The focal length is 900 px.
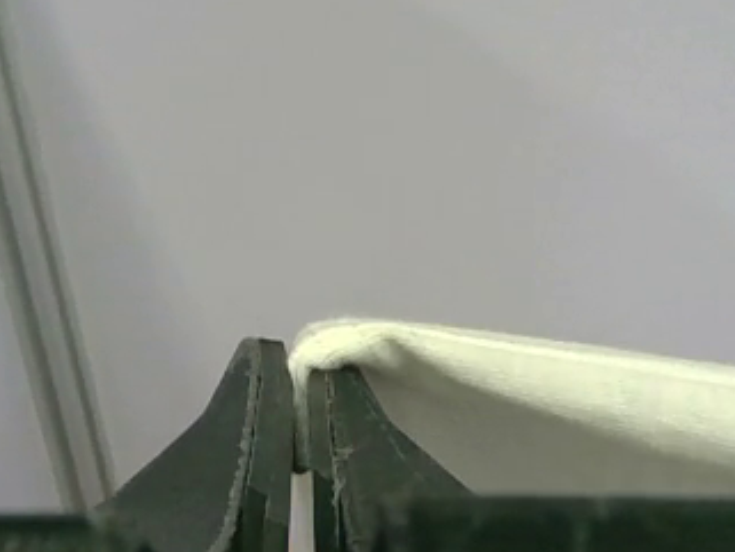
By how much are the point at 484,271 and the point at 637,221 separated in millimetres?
83

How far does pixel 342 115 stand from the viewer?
18.86 inches

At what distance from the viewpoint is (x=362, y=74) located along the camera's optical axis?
1.536 ft

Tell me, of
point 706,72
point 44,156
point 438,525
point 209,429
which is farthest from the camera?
point 44,156

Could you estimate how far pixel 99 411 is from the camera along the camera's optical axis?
0.60 meters

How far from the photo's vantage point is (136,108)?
1.679 feet

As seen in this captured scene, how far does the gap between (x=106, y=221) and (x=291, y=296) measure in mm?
126

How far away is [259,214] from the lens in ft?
1.69

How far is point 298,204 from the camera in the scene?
0.51 meters

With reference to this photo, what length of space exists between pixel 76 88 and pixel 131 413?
8.57 inches

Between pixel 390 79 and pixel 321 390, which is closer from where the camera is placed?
pixel 321 390

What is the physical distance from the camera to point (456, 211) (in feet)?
1.58

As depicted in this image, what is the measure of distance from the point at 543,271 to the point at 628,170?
6.9 centimetres

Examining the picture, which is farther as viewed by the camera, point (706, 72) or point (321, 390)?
point (706, 72)

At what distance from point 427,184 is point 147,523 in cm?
41.4

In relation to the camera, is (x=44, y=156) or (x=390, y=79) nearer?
(x=390, y=79)

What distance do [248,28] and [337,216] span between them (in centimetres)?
11.3

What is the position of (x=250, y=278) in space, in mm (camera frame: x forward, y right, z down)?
(532, -70, 1)

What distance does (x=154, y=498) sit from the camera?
3.28 inches

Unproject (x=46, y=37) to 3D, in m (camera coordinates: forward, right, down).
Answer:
(0.511, -0.187, -0.139)

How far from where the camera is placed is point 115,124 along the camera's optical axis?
0.52 meters

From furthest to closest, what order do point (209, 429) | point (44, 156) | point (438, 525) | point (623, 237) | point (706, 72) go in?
1. point (44, 156)
2. point (623, 237)
3. point (706, 72)
4. point (209, 429)
5. point (438, 525)

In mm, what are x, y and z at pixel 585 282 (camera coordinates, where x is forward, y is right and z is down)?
(477, 113, 3)
